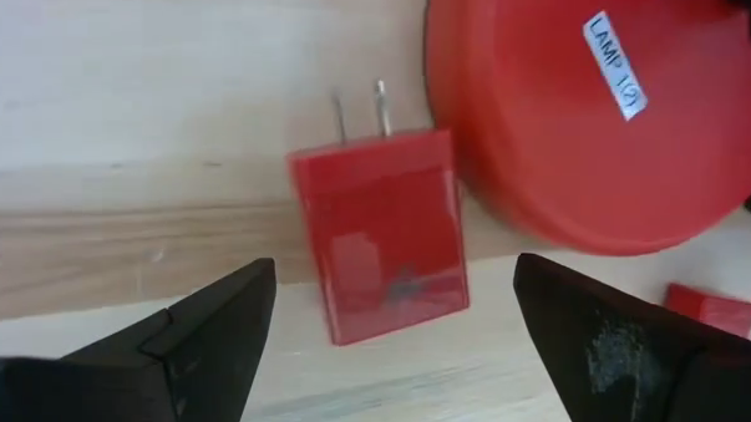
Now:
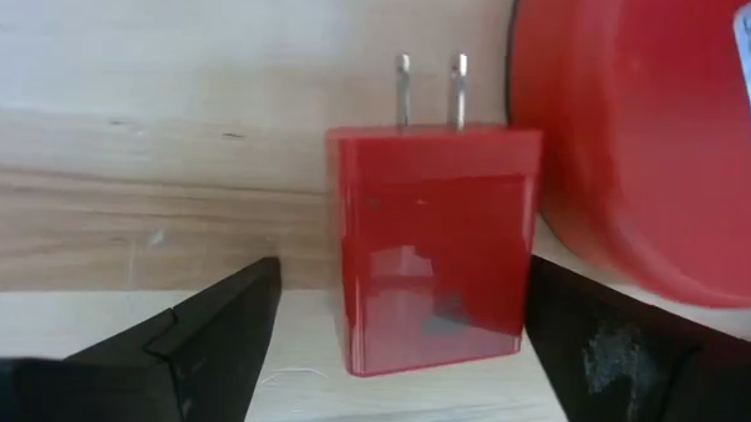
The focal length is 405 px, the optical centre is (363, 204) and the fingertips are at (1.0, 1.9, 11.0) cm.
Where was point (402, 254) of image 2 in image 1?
[358, 243]
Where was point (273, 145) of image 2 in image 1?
[246, 169]
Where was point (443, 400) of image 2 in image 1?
[417, 366]
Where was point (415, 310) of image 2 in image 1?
[376, 283]
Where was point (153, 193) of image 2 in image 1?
[151, 219]
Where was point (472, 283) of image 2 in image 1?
[419, 257]
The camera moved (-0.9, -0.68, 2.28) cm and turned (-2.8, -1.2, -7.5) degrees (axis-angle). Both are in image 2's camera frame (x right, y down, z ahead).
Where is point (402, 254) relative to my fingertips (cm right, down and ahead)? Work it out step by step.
Match in image 1: (358, 243)
Lens distortion: small
With the camera's turn undone = (358, 243) rotated by (2.8, 1.2, 7.5) degrees = (363, 223)
Shift in x = 363 − 402 = -39 px
Pixels from centre = 363 − 363 = 0 px
Depth = (focal length × move right − pixels from centre × move ahead) / shift = (405 × (-0.9) − 0 × 2.28) / (-39) = (-364.5 − 0) / (-39) = -364.5 / (-39) = 9.3 cm
Right of the camera = (x − centre x) × depth / focal length = (402 − 363) × 9.3 / 405 = 0.9 cm
Down from the camera = (y − centre y) × depth / focal length = (254 − 204) × 9.3 / 405 = 1.1 cm
From the fingertips = (right, down, depth) − fingertips = (0.9, 1.1, 9.3) − (1.0, 1.9, 11.0) = (-0.1, -0.8, -1.7) cm
If I closed now, would that point be between the fingertips? maybe
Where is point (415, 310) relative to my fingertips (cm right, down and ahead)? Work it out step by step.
Match in image 1: (376, 283)
Lens distortion: small
With the camera's turn undone = (376, 283) rotated by (2.8, 1.2, 7.5) degrees = (375, 264)
Shift in y = 264 − 310 = -46 px
Pixels from centre = 264 − 204 = 60 px
Depth = (focal length × move down − pixels from centre × move ahead) / shift = (405 × (-0.68) − 60 × 2.28) / (-46) = (-275.4 − 136.8) / (-46) = -412.2 / (-46) = 9.0 cm
Right of the camera = (x − centre x) × depth / focal length = (415 − 363) × 9.0 / 405 = 1.2 cm
Down from the camera = (y − centre y) × depth / focal length = (310 − 204) × 9.0 / 405 = 2.4 cm
From the fingertips = (right, down, depth) − fingertips = (1.2, 2.4, 9.0) − (1.0, 1.9, 11.0) = (0.2, 0.5, -2.0) cm
If I closed now, would that point be between the fingertips? yes
